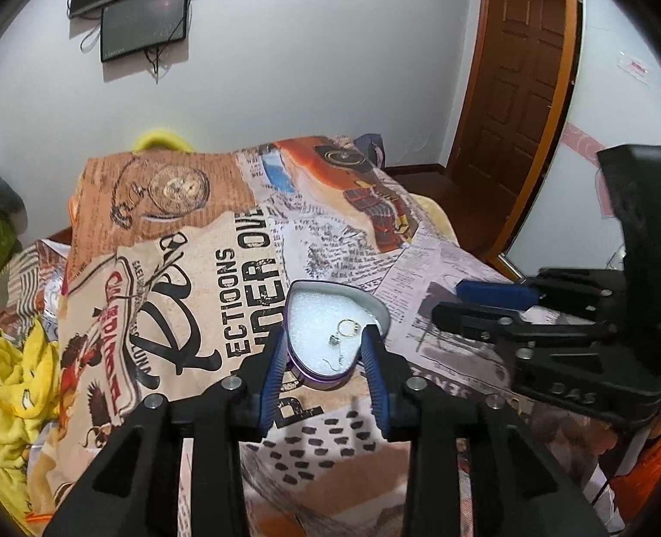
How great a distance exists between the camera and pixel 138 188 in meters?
0.40

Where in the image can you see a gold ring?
(347, 327)

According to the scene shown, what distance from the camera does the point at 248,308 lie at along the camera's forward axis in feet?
0.87

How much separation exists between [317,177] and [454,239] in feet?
1.12

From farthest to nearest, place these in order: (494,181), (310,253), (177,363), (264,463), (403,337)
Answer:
(494,181) → (310,253) → (403,337) → (177,363) → (264,463)

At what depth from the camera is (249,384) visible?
7.9cm

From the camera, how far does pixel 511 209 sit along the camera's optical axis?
1536 millimetres

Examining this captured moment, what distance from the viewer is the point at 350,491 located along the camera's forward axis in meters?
0.14

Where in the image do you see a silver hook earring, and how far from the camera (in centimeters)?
(336,347), 22.3 centimeters

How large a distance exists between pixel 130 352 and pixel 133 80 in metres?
1.25

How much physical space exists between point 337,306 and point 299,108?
133.4 centimetres

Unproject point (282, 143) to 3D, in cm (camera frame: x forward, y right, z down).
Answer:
(71.2, -14.0, -36.5)

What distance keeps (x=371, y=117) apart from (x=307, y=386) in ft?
5.47

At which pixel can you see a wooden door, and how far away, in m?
(524, 95), 1.112 m

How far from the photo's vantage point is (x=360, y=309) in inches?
10.12

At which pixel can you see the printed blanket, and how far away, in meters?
[221,264], 0.291 meters

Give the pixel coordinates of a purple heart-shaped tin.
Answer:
(301, 370)

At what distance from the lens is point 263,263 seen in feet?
1.00

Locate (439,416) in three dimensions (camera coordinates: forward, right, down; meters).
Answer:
(0.063, 0.031, 0.042)

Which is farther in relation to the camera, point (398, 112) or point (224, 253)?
point (398, 112)

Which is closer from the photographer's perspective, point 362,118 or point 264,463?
point 264,463

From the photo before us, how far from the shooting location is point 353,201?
20.53 inches
